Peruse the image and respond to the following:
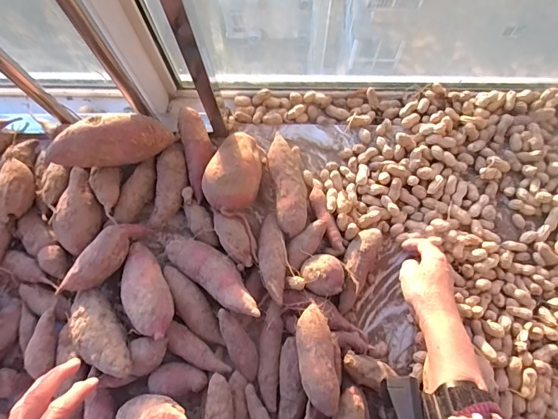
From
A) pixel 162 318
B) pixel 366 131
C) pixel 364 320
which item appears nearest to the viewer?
pixel 162 318

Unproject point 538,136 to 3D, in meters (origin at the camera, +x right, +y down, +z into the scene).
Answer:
(0.389, -0.109, 0.577)

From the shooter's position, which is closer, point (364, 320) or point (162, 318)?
point (162, 318)

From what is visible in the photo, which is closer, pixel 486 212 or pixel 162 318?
pixel 162 318

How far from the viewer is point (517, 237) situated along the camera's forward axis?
1.823 feet

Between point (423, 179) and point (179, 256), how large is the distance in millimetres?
364

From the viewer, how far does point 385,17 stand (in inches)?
24.53

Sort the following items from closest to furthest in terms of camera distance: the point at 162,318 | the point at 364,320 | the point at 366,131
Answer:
the point at 162,318, the point at 364,320, the point at 366,131

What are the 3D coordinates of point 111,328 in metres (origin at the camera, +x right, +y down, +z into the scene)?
(-0.208, 0.148, 0.486)

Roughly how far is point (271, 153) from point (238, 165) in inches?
2.74

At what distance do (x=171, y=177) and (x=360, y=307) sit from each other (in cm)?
32.4

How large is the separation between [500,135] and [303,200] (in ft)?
1.047

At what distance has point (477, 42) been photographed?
59.7cm

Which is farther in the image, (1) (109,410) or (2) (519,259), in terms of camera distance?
(2) (519,259)

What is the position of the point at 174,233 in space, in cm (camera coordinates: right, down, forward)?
(-15.5, 3.5, 58.2)

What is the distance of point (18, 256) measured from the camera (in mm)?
538

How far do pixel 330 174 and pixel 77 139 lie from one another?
34.5cm

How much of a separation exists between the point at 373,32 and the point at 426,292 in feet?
1.424

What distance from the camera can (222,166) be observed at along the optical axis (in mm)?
519

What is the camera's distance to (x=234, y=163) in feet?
1.702

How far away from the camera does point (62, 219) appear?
20.69 inches

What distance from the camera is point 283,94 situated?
2.032 feet

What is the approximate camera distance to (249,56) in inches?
22.69
